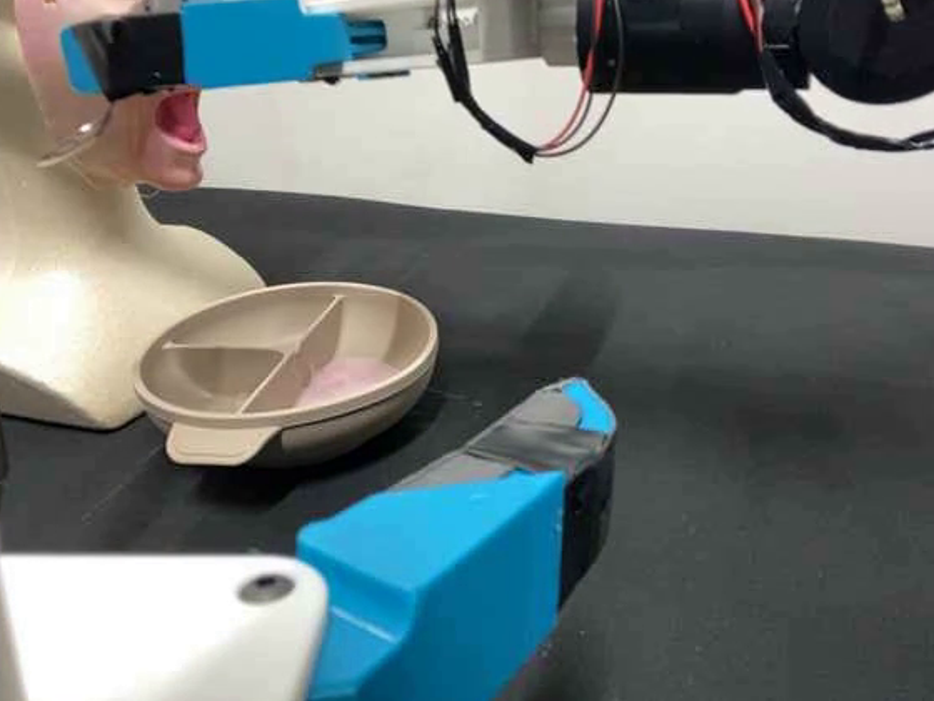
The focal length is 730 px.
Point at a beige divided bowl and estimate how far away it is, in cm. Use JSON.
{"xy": [306, 369], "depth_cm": 42.2}
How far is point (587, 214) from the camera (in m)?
0.714
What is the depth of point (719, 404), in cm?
42.0
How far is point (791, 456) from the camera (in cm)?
37.9
